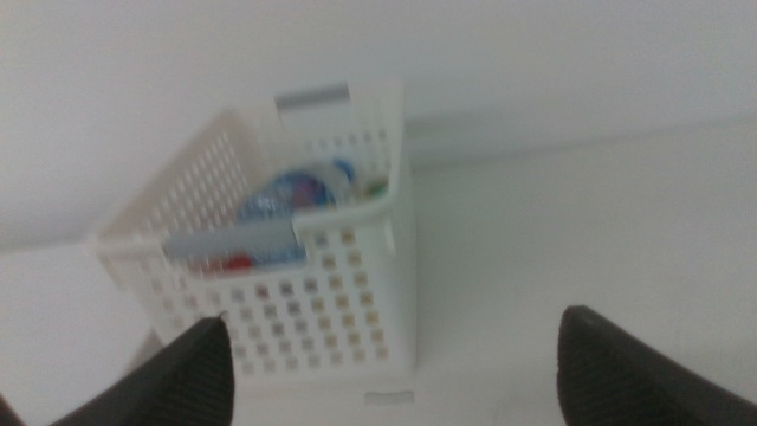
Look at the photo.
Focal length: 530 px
Q1. How far in the gripper's pointing direction does the dustbin at (355, 308) lie beyond the fingertips?
A1. 17.8 centimetres from the fingertips.

Q2. How far should you strafe to line up with the dustbin at (355, 308)?
A2. 1.7 centimetres to the left, more or less.

